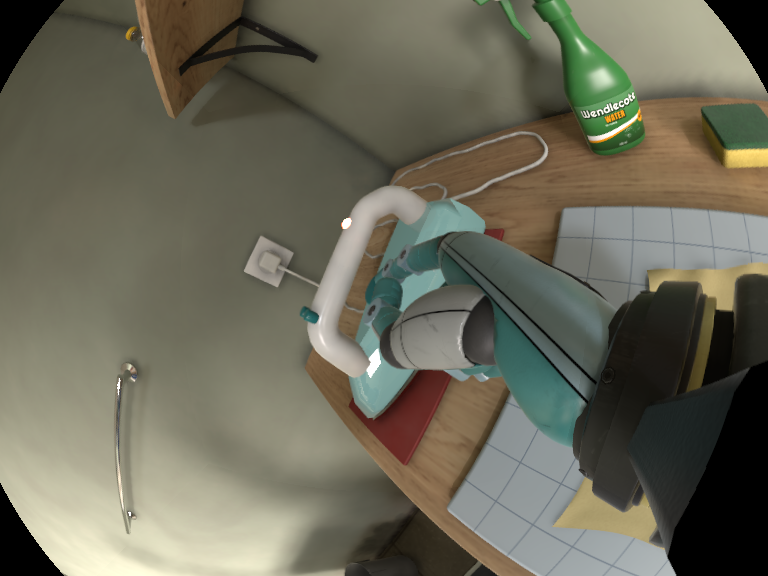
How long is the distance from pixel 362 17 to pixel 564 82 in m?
0.30

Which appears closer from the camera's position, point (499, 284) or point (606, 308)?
point (606, 308)

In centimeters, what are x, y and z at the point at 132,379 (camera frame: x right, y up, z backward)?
(-54.9, -20.0, -35.0)

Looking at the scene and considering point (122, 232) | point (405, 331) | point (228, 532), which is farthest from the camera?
point (228, 532)

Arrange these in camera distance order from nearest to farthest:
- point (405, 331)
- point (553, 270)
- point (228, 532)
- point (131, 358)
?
point (553, 270), point (405, 331), point (131, 358), point (228, 532)

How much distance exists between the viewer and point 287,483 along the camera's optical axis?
0.58 m

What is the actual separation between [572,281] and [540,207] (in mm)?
239

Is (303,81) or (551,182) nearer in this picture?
(551,182)

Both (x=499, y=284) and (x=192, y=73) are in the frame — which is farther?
(x=192, y=73)

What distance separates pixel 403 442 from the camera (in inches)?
10.29

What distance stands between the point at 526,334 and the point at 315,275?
0.55 m

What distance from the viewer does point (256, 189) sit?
18.90 inches

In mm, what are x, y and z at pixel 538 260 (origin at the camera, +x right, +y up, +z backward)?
(64, 11, -94)

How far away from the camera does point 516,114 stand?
0.31 m

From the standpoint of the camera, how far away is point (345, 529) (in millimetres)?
711

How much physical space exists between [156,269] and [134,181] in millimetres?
200

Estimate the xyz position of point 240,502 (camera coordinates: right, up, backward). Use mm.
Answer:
(-426, -637, -498)

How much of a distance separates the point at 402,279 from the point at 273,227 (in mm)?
405

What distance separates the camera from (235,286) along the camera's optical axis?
483 mm

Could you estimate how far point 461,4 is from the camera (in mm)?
170

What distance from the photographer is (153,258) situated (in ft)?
1.24

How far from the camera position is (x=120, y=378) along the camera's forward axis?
294mm

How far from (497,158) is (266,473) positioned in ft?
2.96
